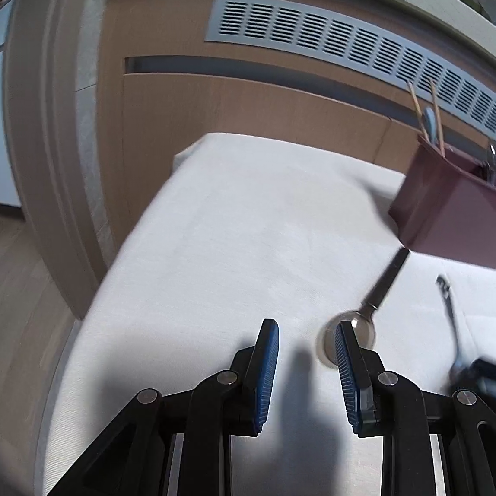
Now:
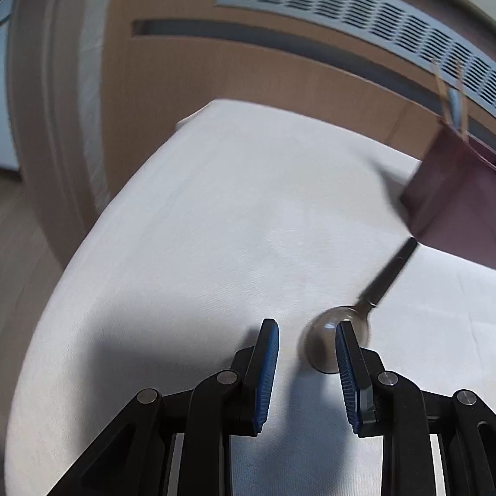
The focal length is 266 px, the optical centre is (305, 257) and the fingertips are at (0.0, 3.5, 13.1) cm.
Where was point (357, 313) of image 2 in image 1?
[363, 315]
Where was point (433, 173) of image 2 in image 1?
[417, 185]
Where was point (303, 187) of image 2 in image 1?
[302, 211]
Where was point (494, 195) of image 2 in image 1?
[473, 200]
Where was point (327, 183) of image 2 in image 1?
[323, 205]
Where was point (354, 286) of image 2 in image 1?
[358, 293]
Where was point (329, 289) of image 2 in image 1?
[337, 298]
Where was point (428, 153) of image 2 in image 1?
[411, 167]
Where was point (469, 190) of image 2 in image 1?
[451, 198]
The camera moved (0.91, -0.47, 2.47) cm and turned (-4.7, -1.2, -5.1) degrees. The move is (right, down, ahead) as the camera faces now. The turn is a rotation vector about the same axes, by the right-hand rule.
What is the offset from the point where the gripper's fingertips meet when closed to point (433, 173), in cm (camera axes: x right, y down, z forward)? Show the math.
In image 1: (417, 185)
Lens distortion: too large to triangulate
Depth ≈ 22.3 cm
Right of the camera ≈ 12.1 cm
Down from the camera ≈ -7.9 cm
From the fingertips = (right, down, depth) − fingertips = (12.1, -7.9, 22.3) − (0.0, 3.5, 13.1) = (12.1, -11.4, 9.2) cm
Between the fingers? no
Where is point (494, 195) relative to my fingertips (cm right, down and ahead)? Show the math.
In image 1: (473, 200)
Lens distortion: too large to triangulate
Depth ≈ 18.6 cm
Right of the camera ≈ 16.6 cm
Down from the camera ≈ -5.5 cm
From the fingertips = (right, down, depth) − fingertips = (16.6, -5.5, 18.6) − (0.0, 3.5, 13.1) = (16.6, -9.0, 5.5) cm
Between the fingers? no
